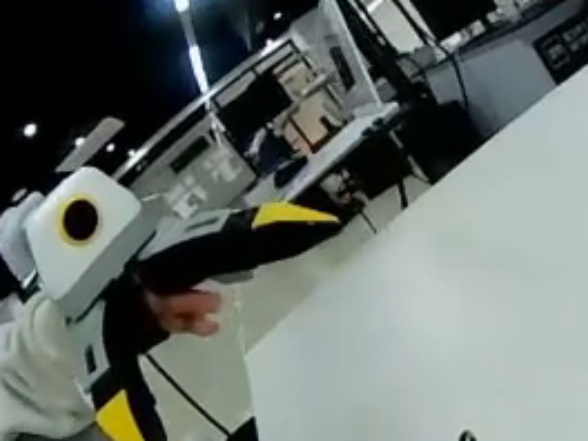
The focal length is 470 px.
Where along the depth axis is point (x=384, y=123), counting from the camera? Tell me briefly.
Answer: 724 millimeters or so.
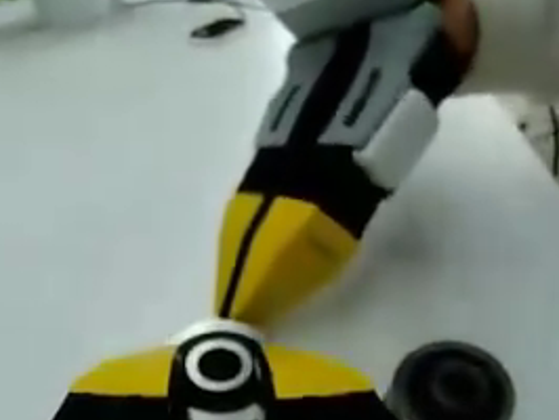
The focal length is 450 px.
Where along the depth axis is point (x=261, y=112), counting from the camera? Tell me briefly.
Answer: 337 millimeters or so.
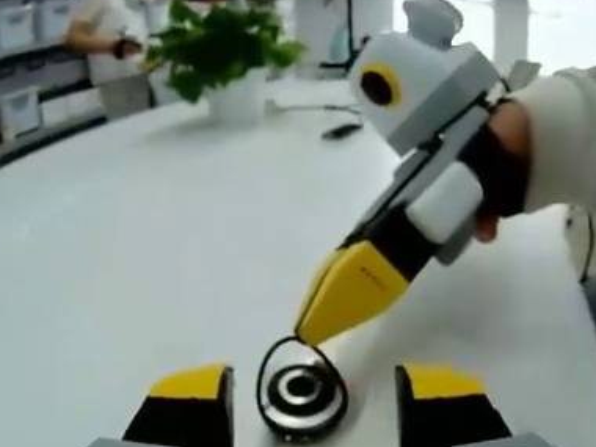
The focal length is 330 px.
Where along the depth axis is the small metal wheel at pixel (x=301, y=402), counting from the camera? Tell me briefly.
Answer: 134 millimeters or so.
